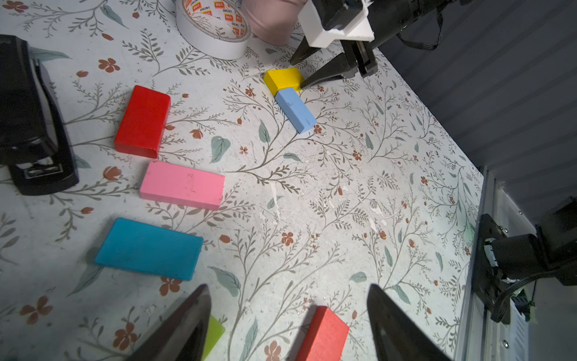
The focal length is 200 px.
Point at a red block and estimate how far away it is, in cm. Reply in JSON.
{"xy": [142, 121], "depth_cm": 17.4}
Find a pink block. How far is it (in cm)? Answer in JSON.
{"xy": [182, 185], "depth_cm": 16.9}
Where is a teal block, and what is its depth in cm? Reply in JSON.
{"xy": [148, 248], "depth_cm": 14.1}
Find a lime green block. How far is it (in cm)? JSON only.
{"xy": [214, 332], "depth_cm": 13.8}
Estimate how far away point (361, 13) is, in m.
0.176
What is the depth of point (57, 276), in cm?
12.6
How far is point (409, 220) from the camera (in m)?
0.311
